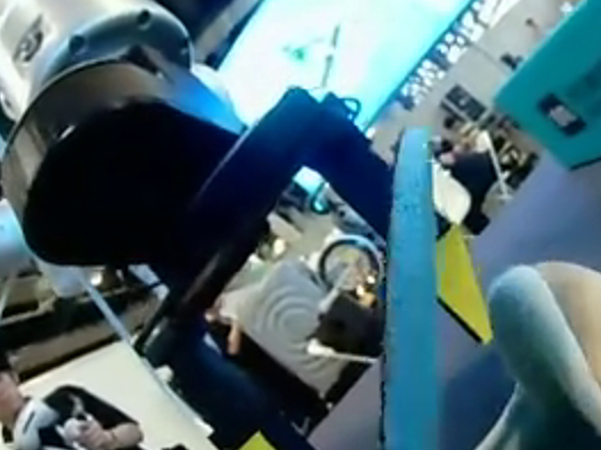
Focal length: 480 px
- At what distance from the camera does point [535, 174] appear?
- 73 cm.
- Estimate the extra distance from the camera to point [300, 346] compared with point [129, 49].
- 286 cm.
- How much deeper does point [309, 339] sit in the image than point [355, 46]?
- 135 cm.
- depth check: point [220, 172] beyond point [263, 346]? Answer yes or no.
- No.
